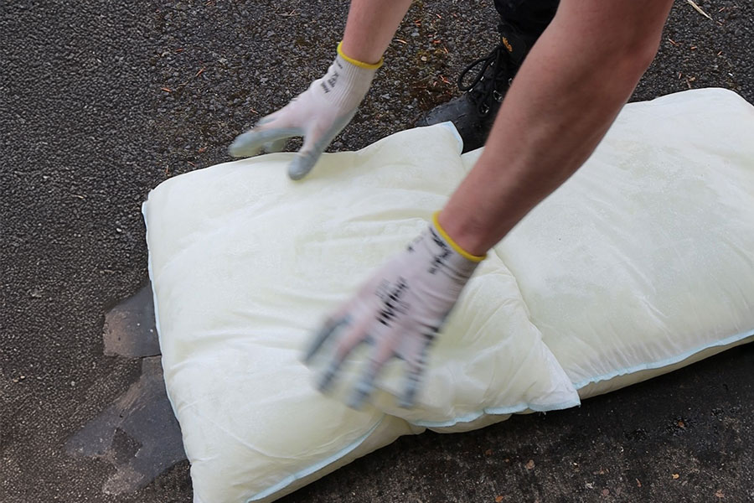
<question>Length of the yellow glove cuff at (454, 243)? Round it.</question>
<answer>roughly 0.06 meters</answer>
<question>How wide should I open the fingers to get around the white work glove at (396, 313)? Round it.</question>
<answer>roughly 0.10 meters</answer>
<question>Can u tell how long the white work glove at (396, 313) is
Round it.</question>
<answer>roughly 0.21 meters</answer>
